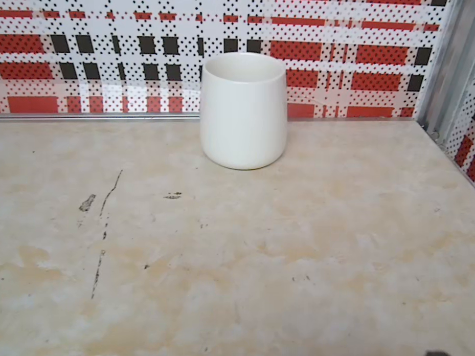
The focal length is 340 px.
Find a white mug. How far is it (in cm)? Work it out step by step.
Pixel: (226, 135)
Edges: (200, 111), (287, 111)
Span in the image = 287 - 200 = 87 px
Physical span ≈ 8.6 cm
Distance = focal length * physical span / span in the image = 340 * 8.6 / 87 = 33.6 cm
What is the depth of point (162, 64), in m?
0.47
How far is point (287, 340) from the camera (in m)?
0.22
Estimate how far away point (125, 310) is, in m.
0.23
